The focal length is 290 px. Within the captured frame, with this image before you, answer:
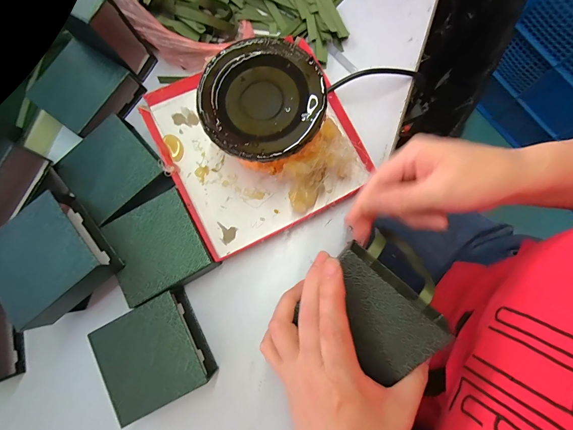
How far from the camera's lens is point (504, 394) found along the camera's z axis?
190 mm

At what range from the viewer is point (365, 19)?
0.36 meters

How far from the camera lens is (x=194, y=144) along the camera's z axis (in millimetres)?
330

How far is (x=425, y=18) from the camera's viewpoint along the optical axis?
35.3 centimetres

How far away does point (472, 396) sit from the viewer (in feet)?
0.68

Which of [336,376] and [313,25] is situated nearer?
[336,376]

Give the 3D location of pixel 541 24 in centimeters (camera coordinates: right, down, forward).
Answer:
(66.0, -49.3, 74.8)

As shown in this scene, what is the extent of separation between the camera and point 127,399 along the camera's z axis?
0.27 m

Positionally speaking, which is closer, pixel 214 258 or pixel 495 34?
pixel 214 258

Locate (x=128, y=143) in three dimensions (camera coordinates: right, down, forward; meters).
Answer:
(-0.171, -0.077, 0.313)

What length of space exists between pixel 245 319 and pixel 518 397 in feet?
0.75

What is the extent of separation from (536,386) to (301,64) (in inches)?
11.57

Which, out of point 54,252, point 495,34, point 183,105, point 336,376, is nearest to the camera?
point 336,376

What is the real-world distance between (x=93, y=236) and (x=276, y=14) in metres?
0.34

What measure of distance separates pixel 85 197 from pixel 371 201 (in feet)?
0.96

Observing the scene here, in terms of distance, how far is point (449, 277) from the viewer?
37.0 cm

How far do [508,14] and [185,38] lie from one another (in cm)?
78.6

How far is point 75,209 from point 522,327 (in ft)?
1.34

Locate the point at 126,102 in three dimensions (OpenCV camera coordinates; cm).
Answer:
(-20.0, -14.0, 36.1)

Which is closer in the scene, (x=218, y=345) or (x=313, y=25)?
(x=218, y=345)

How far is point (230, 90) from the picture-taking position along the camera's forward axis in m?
0.27

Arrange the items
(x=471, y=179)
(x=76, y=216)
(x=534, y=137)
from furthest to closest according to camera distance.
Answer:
1. (x=534, y=137)
2. (x=76, y=216)
3. (x=471, y=179)

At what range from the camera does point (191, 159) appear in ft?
1.07
